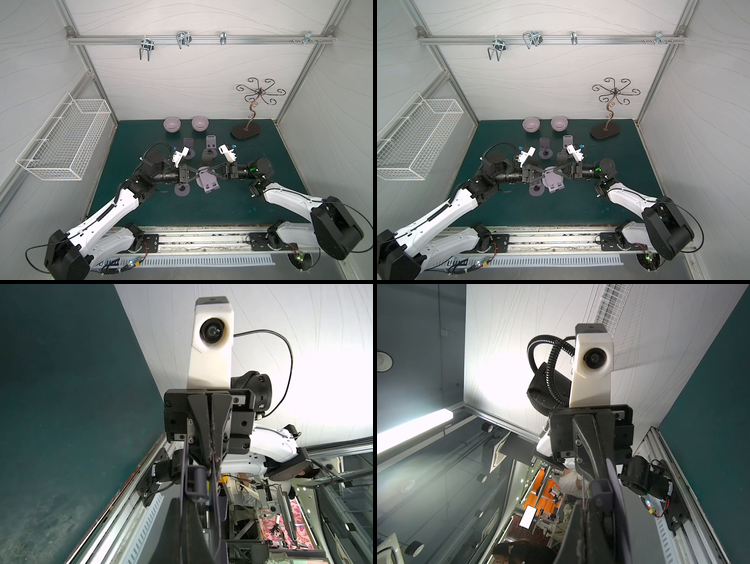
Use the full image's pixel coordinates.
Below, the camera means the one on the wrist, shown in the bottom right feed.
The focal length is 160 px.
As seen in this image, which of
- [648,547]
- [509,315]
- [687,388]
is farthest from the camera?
[509,315]

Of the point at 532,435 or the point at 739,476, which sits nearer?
the point at 739,476

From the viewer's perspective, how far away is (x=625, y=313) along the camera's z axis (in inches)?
20.89

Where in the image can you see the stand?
(600,493)

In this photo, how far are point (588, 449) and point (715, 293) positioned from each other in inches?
26.94

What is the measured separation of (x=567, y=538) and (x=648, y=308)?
67.2 cm

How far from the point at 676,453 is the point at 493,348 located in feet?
2.754

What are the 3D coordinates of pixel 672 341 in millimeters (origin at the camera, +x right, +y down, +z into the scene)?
(391, -278, 515)

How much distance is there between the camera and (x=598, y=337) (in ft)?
0.444

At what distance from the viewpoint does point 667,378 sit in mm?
565

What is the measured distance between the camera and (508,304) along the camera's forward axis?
65.3 centimetres

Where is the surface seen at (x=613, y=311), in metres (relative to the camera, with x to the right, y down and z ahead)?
(0.179, -0.377, 0.537)

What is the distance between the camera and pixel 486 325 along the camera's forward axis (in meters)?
0.722

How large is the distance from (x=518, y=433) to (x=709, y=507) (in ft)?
2.662

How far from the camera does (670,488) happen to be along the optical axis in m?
0.407

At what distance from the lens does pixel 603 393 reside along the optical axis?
0.163 meters

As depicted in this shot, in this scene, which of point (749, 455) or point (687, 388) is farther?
point (687, 388)

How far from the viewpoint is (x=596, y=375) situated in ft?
0.509
